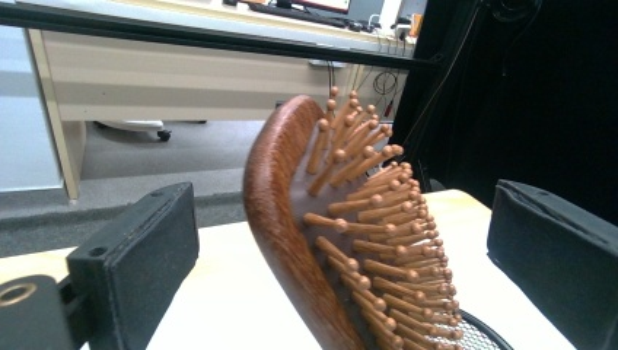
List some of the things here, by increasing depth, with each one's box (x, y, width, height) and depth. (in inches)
- white desk: [0, 191, 574, 159]; 10.8 in
- white desk: [19, 0, 393, 200]; 40.5 in
- office chair base: [95, 121, 77, 20]; 66.5 in

